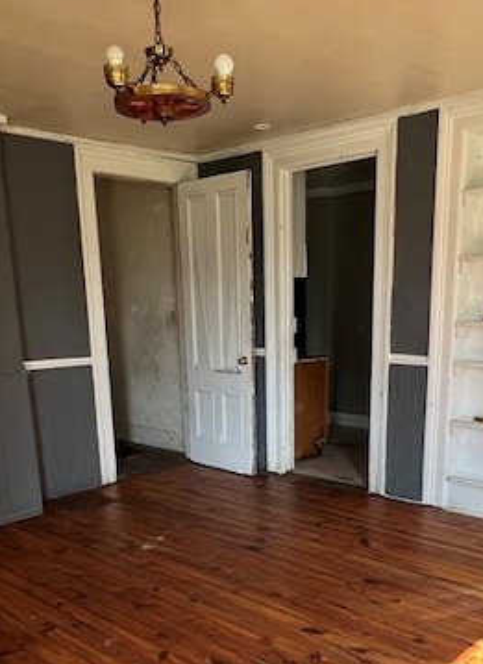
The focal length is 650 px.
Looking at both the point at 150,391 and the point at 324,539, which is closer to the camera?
the point at 324,539

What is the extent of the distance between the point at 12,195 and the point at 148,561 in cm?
270

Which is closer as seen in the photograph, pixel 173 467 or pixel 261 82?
pixel 261 82

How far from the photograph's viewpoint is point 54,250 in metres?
4.99

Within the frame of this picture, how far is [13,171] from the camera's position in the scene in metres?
4.83

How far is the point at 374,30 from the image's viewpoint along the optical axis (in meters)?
3.24

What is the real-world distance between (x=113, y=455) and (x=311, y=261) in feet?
11.2

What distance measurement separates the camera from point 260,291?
5353 millimetres

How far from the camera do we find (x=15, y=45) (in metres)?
3.45

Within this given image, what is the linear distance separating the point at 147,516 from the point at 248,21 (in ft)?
9.51

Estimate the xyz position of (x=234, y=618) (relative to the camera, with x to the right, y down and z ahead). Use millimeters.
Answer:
(-36, 1327, 2773)

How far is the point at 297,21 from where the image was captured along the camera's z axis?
3158 millimetres

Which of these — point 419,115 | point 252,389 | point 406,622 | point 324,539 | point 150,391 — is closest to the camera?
point 406,622

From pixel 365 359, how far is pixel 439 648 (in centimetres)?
479

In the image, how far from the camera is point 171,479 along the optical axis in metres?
5.29

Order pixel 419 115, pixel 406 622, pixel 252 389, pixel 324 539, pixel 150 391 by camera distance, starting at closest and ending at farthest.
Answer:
pixel 406 622, pixel 324 539, pixel 419 115, pixel 252 389, pixel 150 391

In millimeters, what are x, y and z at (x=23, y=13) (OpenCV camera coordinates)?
(-875, -1235, 3117)

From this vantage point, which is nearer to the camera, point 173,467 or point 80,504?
point 80,504

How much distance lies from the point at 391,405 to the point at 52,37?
2.90 metres

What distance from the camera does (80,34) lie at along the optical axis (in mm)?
3295

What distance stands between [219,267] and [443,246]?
1861 mm

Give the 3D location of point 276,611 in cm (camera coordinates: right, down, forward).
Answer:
(16, 132, 282)

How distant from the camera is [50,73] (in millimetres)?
3809
